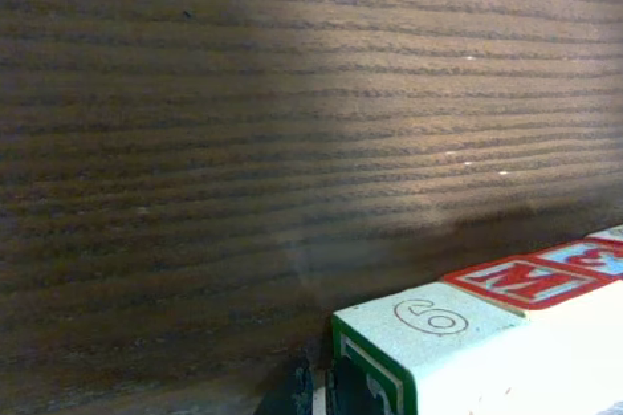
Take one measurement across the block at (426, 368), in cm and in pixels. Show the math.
Physical span ≈ 4.3 cm
Edge pixels: (333, 325), (524, 414)
Span in pixels = √((524 - 333)² + (414 - 325)²) = 211 px
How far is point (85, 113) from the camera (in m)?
0.073
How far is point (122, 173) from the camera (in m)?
0.077
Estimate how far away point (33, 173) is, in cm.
7.1
